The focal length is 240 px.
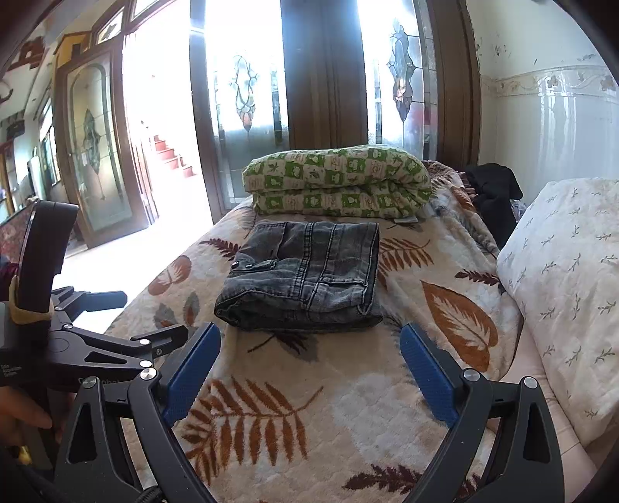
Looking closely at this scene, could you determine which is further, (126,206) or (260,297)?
(126,206)

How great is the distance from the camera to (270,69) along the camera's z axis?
0.985 m

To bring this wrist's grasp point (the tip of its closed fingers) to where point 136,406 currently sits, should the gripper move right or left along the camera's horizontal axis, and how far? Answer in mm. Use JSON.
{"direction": "left", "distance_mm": 59}

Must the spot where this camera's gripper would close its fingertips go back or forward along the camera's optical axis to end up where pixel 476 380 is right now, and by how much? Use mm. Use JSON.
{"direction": "back", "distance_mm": 64}

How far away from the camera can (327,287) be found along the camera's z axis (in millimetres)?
307

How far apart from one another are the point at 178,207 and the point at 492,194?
2365 mm

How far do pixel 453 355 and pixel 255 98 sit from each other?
1.409 m

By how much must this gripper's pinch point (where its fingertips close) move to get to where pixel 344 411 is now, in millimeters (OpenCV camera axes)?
(37, 125, 80)

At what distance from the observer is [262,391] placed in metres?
0.235

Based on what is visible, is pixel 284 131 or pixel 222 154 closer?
pixel 284 131

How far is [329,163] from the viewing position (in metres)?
0.505

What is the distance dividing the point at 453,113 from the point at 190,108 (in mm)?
1551

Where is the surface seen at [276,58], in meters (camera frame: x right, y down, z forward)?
(-0.171, -1.076, 0.940)

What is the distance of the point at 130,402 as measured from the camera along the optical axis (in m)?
0.053

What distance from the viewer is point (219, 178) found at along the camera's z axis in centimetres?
142.0

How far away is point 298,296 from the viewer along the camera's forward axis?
0.282 metres

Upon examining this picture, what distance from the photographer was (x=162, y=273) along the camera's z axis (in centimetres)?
44.0

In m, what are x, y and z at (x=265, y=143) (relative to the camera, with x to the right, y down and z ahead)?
(-0.239, -0.646, 1.227)

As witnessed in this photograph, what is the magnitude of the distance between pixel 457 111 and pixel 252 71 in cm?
110.5

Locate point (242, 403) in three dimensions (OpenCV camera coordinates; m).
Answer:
(-0.072, 0.161, 0.220)

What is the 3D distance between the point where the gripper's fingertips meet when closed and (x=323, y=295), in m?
0.163

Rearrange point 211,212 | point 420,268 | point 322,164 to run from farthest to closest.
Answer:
point 211,212 → point 322,164 → point 420,268

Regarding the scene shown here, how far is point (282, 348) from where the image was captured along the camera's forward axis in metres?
0.284

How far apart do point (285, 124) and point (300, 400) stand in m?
1.271

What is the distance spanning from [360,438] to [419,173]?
1.718 ft

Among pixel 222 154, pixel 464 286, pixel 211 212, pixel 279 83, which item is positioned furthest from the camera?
pixel 211 212
